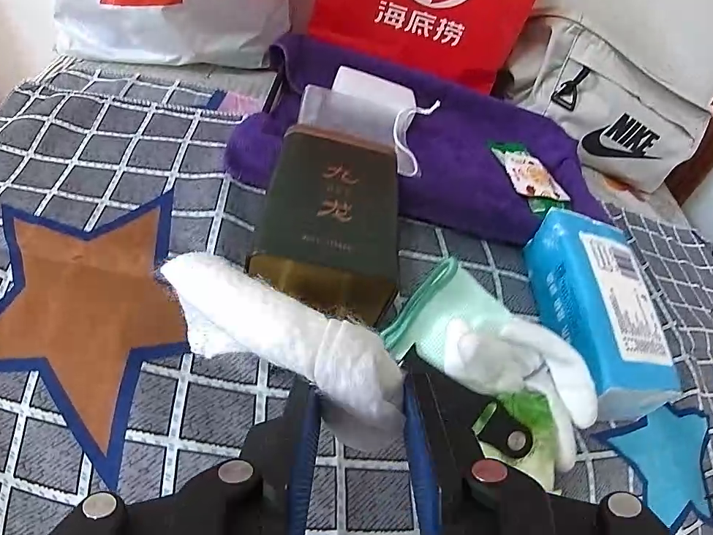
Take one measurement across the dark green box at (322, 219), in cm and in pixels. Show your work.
Physical size ~ 7.5 cm
Edges: (266, 202), (396, 242)
Size in the image = sqrt((396 - 266)**2 + (242 - 202)**2) = 136 px
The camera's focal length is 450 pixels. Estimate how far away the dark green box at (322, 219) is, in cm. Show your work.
Depth = focal length * physical size / size in the image = 450 * 7.5 / 136 = 24.8 cm
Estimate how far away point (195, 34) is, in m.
0.363
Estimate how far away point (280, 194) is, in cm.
24.6
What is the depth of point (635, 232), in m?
0.489
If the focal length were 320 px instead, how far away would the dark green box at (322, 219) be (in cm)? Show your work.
Depth = focal length * physical size / size in the image = 320 * 7.5 / 136 = 17.6 cm
